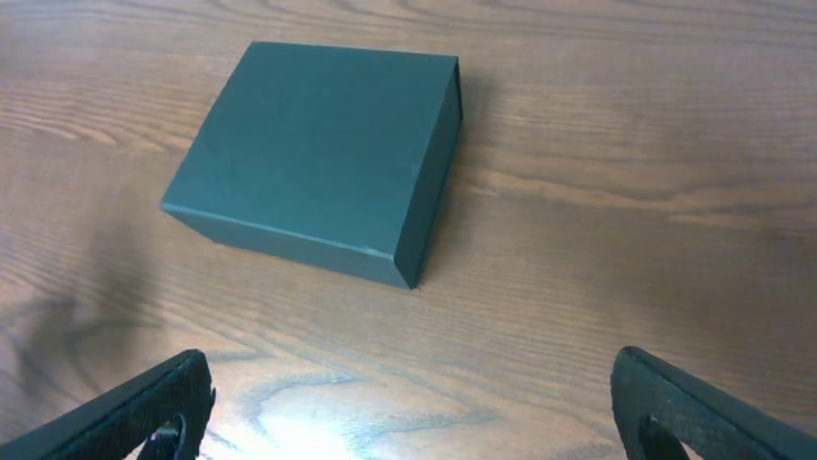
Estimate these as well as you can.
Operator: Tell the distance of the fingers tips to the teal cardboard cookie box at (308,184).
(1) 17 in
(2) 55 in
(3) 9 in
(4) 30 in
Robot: (3)
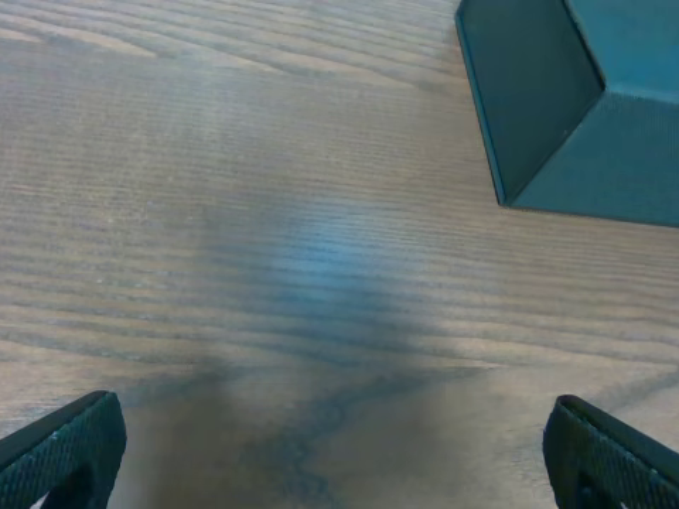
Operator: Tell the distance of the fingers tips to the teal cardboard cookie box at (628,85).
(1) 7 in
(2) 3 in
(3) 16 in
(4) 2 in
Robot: (1)
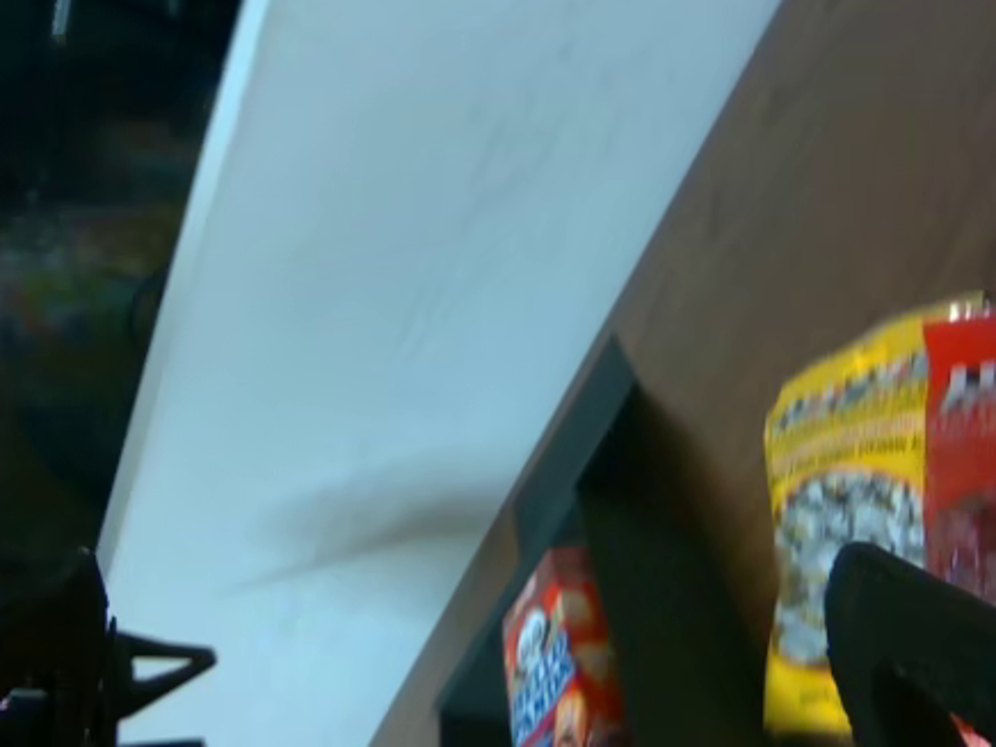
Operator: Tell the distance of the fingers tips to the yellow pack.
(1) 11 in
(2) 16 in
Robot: (1)
